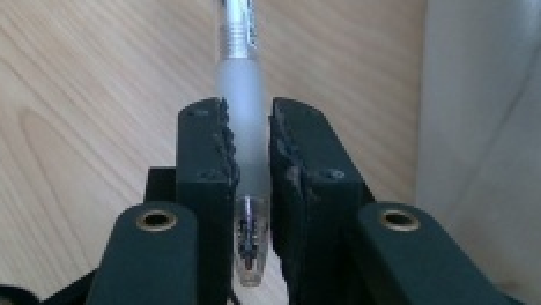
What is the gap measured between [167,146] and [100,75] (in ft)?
0.138

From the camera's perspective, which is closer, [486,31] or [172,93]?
[486,31]

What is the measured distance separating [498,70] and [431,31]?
0.275ft

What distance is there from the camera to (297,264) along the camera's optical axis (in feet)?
0.271

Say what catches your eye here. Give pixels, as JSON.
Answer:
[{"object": "clear pen", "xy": [236, 28]}]

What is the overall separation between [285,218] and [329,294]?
0.014 metres

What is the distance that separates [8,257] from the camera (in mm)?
139

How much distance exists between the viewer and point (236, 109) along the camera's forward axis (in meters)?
0.105

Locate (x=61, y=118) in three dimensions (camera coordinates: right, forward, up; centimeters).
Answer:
(-7.3, 16.8, 1.2)

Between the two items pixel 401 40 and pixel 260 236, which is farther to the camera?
pixel 401 40

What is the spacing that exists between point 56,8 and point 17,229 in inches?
3.99

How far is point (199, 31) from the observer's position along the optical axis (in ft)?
0.648

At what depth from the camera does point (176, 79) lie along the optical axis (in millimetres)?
183

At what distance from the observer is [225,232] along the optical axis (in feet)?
0.259

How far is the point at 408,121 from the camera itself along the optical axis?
182 millimetres

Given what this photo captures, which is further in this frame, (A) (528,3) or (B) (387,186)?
(B) (387,186)

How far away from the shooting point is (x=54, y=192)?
0.152 m

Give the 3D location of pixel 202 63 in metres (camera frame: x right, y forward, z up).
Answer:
(-0.026, 0.188, 0.034)
